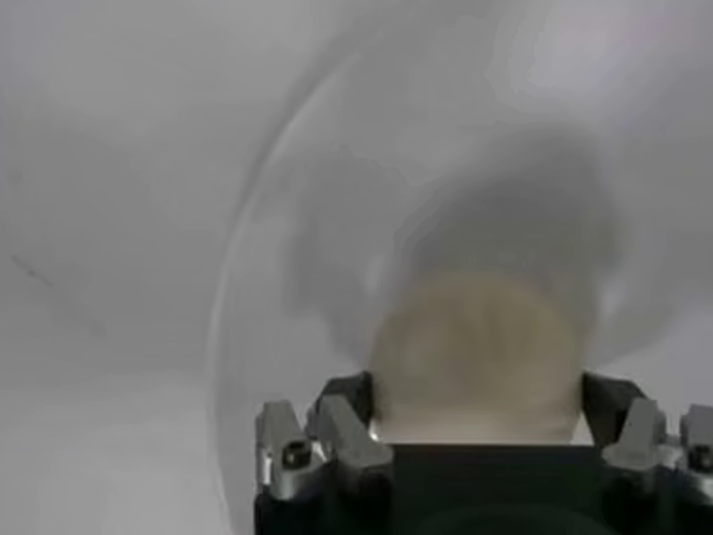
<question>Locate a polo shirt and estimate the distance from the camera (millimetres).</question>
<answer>not in this picture</answer>
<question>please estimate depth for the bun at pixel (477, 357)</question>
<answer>225 millimeters</answer>
